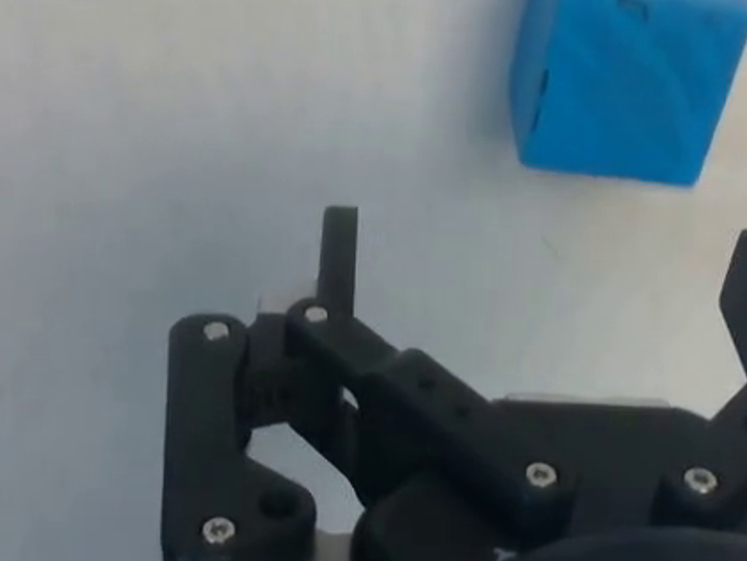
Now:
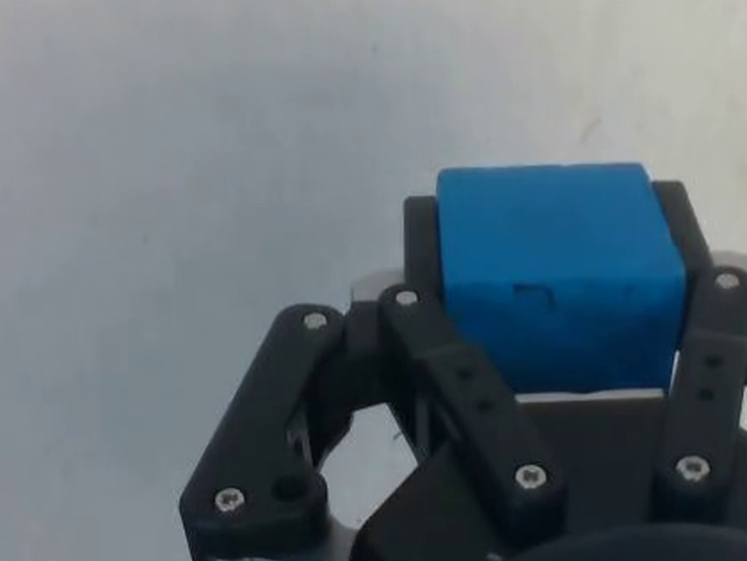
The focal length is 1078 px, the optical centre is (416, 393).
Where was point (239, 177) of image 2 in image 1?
out of view
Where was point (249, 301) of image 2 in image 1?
[126, 95]
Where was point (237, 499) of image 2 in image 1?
moved
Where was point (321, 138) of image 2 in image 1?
out of view
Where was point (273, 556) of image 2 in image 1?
moved
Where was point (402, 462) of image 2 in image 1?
hidden
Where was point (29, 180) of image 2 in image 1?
out of view
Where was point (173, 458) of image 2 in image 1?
[31, 342]
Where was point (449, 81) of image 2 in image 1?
out of view
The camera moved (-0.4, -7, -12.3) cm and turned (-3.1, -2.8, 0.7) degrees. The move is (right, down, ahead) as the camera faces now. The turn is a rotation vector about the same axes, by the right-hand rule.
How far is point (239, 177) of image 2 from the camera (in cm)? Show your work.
Match in image 1: out of view, so can't triangulate
Depth by eye ~ 41.7 cm
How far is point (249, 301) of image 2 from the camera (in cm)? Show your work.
Match in image 1: (126, 95)
Lens distortion: small
With the camera's turn undone = (126, 95) rotated by (3.1, 2.8, -0.7) degrees = (174, 38)
Shift in y = 38 - 301 = -263 px
Pixels from centre = 38 - 393 = -355 px
Depth = (focal length * move down - pixels from centre * move ahead) / shift = (1078 * (-7) - (-355) * (-12.3)) / (-263) = (-7546 - 4366.5) / (-263) = -11912.5 / (-263) = 45.3 cm
